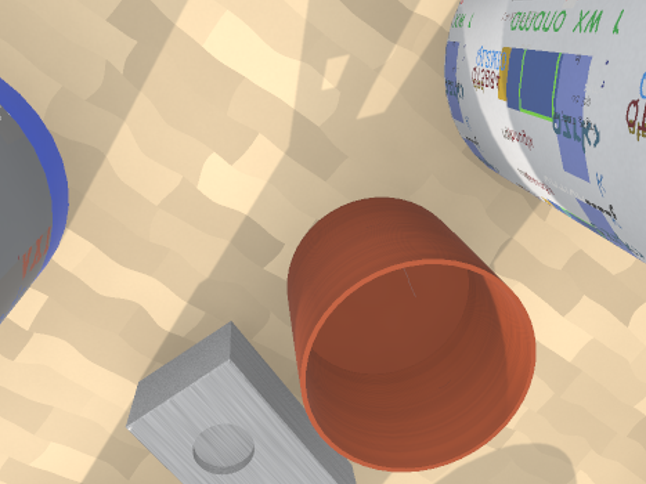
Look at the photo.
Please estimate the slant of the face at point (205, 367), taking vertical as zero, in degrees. 1
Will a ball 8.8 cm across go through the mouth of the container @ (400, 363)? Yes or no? No
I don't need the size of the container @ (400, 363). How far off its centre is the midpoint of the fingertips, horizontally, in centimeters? 5.1
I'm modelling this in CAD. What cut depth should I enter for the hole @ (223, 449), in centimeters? 0.3
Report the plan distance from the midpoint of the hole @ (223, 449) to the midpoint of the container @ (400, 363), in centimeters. 5.7
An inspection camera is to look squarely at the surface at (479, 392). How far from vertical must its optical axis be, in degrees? 90
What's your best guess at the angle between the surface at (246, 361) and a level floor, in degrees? 90
